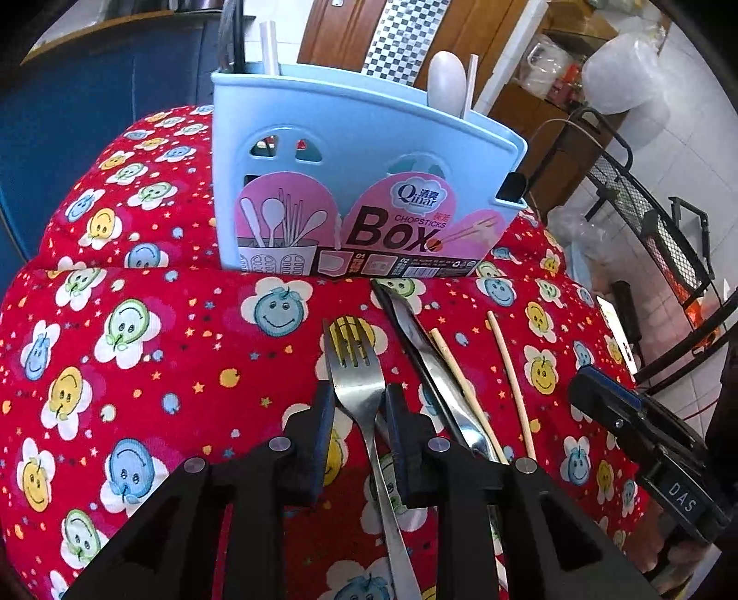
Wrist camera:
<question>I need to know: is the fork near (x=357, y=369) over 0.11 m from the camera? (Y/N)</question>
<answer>Y.</answer>
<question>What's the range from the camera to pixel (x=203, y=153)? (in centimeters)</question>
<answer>I'd say 20.6 cm.</answer>
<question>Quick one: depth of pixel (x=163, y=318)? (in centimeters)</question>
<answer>12.0 cm, roughly.</answer>
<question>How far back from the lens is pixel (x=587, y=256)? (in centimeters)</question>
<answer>Roughly 41.7 cm from the viewpoint.</answer>
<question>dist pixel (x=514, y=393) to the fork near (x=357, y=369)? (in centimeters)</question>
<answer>approx 9.9 cm</answer>
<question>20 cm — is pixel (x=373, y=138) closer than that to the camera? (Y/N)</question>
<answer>Y.</answer>
